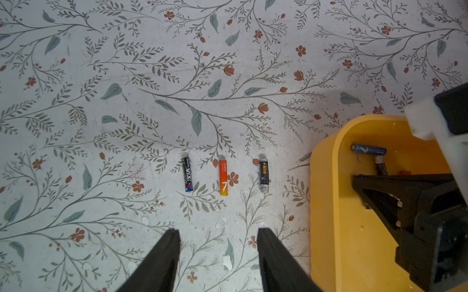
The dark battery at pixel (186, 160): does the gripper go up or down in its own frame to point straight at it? Down.
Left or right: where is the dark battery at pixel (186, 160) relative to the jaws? Left.
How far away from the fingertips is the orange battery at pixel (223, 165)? 12.3 cm.
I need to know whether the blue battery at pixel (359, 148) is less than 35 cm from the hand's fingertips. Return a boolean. True
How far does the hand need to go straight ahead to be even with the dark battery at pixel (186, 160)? 12.1 cm.
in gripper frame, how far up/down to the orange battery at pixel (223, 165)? 3.3 cm down.
